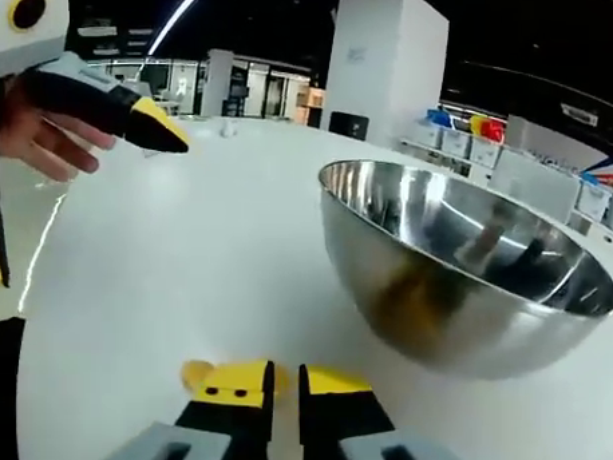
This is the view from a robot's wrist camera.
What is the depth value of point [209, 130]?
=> 931 millimeters
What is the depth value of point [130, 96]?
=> 142 millimeters
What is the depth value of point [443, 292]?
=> 79 millimeters
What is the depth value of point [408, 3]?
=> 2169 millimeters
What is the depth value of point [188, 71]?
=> 5199 millimeters
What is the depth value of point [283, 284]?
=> 208 millimeters
